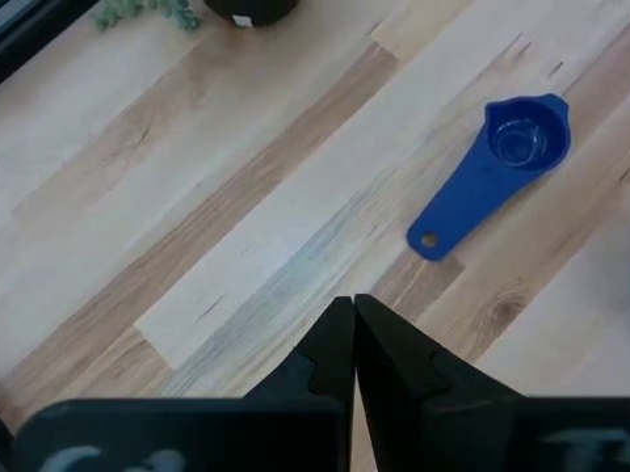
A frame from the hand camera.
measured depth of the dark blue cup @ (x=505, y=164): 28 centimeters
closer: the surface at (x=242, y=71) or the surface at (x=517, y=260): the surface at (x=517, y=260)
the surface at (x=454, y=261) ↔ the dark blue cup @ (x=505, y=164) distance: 7 centimeters
the surface at (x=122, y=129) vs the surface at (x=557, y=379) farther: the surface at (x=122, y=129)
the surface at (x=122, y=129) / the surface at (x=242, y=71) distance: 10 centimeters
